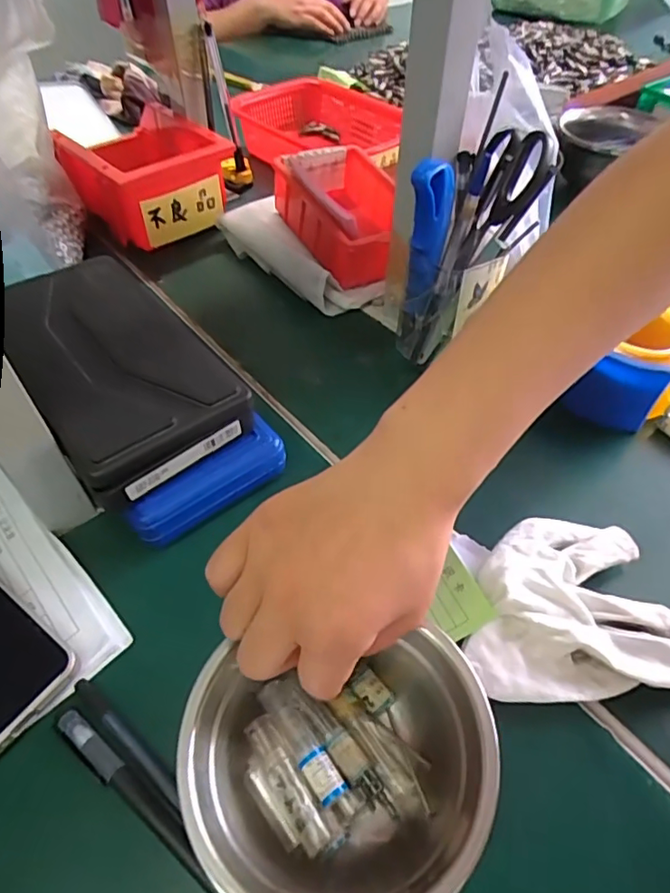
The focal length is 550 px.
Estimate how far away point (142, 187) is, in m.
0.506
